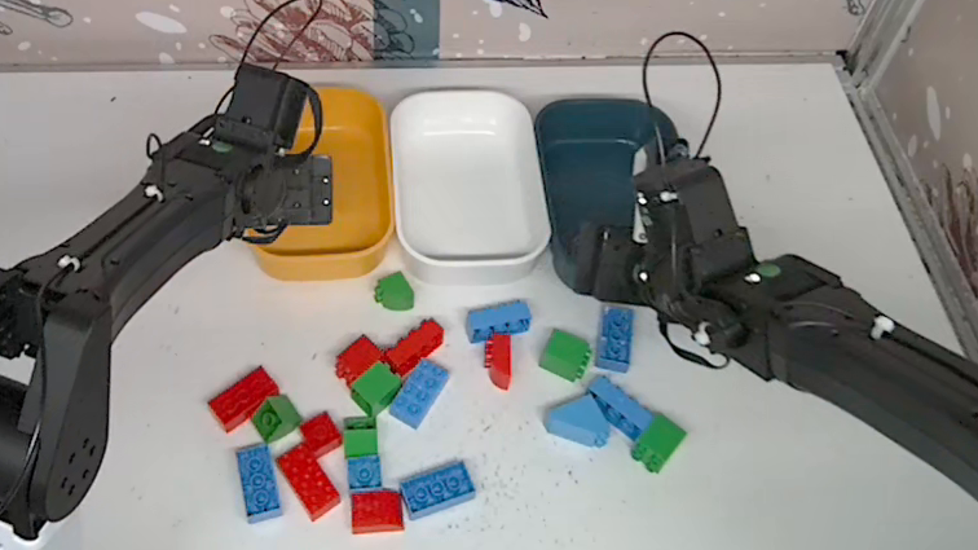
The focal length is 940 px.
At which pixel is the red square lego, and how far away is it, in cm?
(361, 355), 95.3 cm
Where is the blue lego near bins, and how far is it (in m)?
(485, 322), 0.971 m
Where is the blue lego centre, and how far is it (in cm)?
(415, 401), 92.6 cm
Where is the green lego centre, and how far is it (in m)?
(377, 388), 0.917 m
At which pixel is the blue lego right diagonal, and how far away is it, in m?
(626, 410), 0.903 m
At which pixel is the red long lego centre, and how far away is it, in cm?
(426, 339), 95.2 cm
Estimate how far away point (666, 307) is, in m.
0.728
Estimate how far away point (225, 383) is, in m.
0.937
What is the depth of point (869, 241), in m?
1.058
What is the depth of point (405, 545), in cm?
84.9
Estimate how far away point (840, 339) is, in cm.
57.5
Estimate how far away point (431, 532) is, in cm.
85.4
